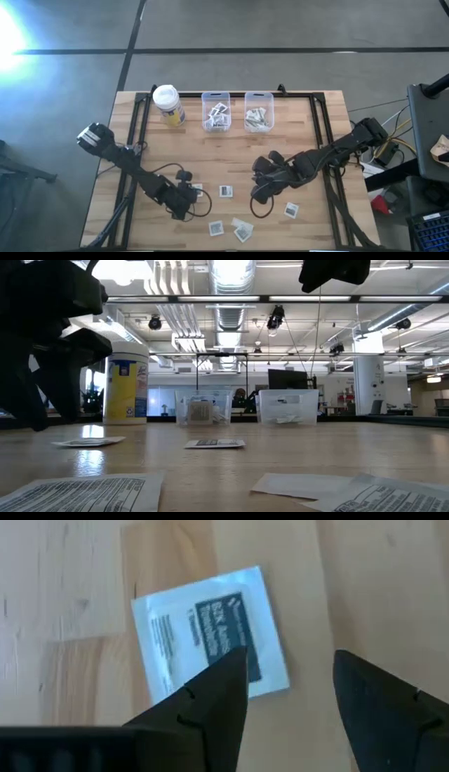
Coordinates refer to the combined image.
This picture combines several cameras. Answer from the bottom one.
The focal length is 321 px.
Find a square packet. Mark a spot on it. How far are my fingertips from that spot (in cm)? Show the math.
Where the fingertips would meet: pixel (288, 662), depth ~ 11.0 cm
Square packet: pixel (209, 630), depth ~ 13.4 cm
Ahead = object depth - fingertip depth = 13.4 - 11.0 = 2.4 cm
Right of the fingertips ~ -3.1 cm
Down from the fingertips ~ -0.9 cm
Total distance = sqrt(ahead**2 + right**2 + down**2) = sqrt(2.4**2 + (-3.1)**2 + (-0.9)**2) = 4.0 cm
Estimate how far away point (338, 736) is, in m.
0.12
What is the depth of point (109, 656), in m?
0.14
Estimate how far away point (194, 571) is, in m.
0.14
